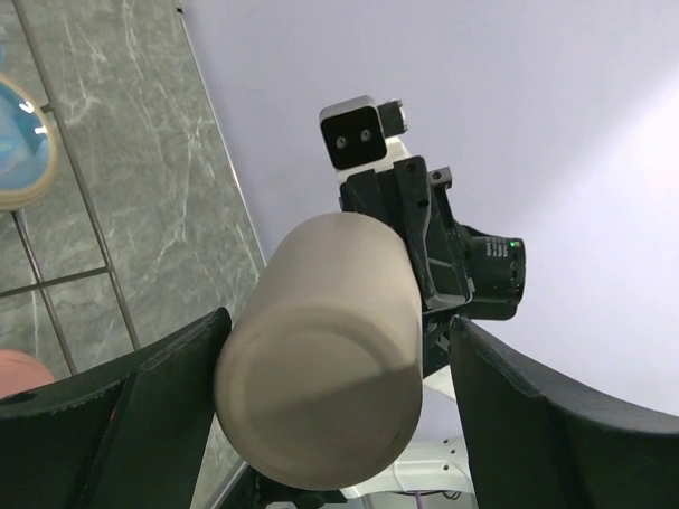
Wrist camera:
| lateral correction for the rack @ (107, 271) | left |
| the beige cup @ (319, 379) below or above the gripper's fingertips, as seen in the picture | below |
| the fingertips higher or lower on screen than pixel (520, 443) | higher |
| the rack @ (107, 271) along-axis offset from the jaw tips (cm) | 22.4 |
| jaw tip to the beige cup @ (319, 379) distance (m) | 0.033 |
